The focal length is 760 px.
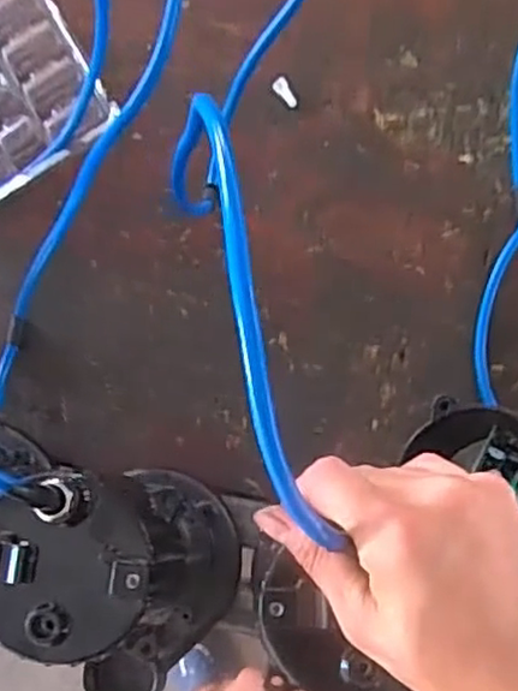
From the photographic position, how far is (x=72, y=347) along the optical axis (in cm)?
58.7

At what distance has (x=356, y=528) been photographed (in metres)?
0.267

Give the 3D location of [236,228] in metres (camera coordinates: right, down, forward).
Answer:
(-0.008, -0.036, 0.271)

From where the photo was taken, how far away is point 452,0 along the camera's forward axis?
61.9 cm

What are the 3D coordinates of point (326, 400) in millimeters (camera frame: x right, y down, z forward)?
(50, 45, 565)

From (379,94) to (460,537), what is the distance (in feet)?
1.395

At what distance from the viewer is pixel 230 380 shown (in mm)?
572

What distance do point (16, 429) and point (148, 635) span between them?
247 millimetres

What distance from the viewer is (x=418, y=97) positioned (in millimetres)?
603

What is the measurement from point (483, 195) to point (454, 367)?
0.409 ft

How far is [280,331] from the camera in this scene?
1.889ft

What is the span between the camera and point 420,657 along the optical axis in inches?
9.95

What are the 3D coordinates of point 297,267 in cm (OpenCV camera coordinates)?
(2.9, -5.1, 58.7)

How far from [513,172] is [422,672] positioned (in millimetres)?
408

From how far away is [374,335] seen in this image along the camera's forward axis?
571 mm

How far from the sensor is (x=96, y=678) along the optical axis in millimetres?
491
